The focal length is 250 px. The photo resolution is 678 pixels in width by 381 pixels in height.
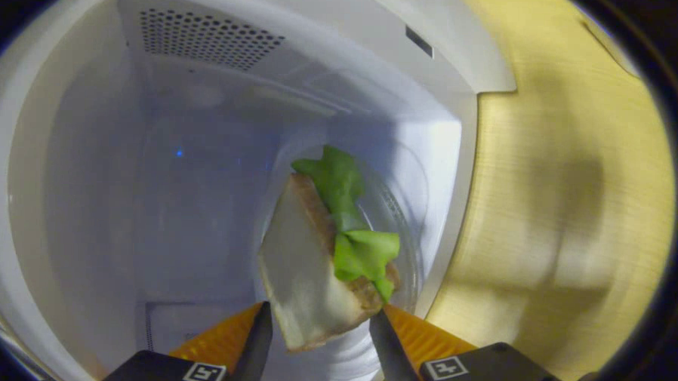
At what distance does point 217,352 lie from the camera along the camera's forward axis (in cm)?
7.2

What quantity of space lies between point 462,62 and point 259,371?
8.73 inches

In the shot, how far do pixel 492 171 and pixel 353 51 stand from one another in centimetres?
13.1

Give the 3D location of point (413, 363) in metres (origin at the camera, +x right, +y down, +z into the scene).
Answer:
(0.032, 0.075, 0.068)

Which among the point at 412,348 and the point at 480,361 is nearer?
the point at 480,361

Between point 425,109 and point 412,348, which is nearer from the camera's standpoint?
point 412,348

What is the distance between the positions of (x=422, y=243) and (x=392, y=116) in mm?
94

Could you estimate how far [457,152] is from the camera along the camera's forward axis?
0.424ft

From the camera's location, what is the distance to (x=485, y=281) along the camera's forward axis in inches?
5.37

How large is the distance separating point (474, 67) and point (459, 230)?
0.404 feet

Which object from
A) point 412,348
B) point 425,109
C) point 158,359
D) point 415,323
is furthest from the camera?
point 425,109

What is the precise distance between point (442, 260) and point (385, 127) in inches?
4.33

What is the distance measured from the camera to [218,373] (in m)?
0.053

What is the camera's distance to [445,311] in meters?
0.152

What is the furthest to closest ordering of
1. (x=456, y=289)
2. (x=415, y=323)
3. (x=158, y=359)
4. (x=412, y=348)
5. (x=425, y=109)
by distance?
(x=456, y=289) → (x=425, y=109) → (x=415, y=323) → (x=412, y=348) → (x=158, y=359)

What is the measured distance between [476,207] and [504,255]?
0.147ft

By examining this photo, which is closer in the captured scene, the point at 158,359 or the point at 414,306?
the point at 158,359

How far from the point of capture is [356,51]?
85mm

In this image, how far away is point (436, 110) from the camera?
0.123m

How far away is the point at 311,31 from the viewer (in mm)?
73

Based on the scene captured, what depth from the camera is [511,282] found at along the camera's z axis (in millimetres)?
122

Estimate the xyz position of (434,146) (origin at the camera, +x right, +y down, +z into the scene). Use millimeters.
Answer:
(59, -31, 139)

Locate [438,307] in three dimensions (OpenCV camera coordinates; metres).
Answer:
(0.081, 0.101, 0.158)
